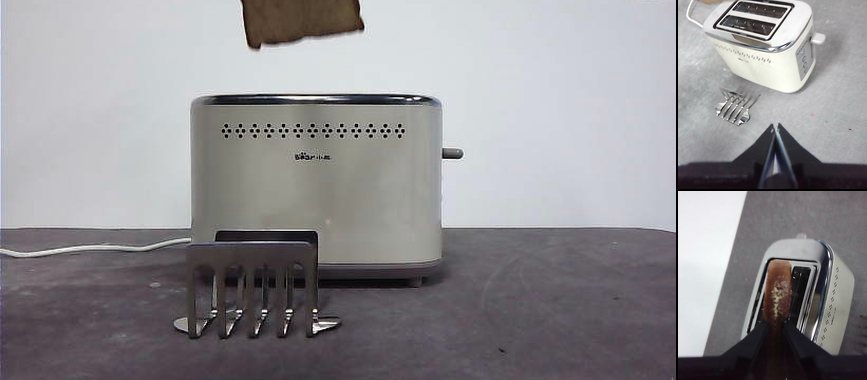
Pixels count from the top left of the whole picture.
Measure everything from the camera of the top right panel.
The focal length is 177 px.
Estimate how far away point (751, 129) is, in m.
0.457
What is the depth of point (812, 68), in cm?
47.3
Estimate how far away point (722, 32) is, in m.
0.391
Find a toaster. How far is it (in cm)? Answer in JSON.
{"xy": [765, 55], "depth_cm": 35.2}
